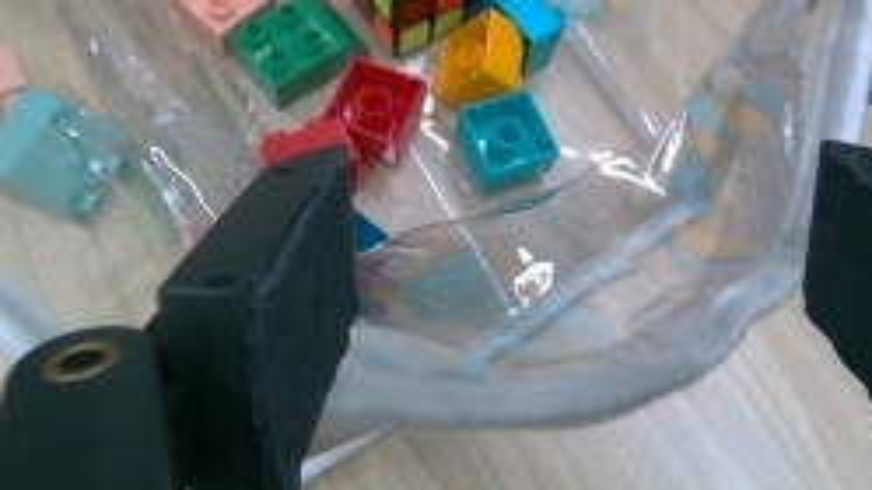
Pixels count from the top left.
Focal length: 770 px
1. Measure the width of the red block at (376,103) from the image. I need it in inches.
1.3
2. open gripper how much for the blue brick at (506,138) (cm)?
3.4
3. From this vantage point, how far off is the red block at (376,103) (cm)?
30.3
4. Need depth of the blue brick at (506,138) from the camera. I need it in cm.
31.1
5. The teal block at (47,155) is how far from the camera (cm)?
25.7
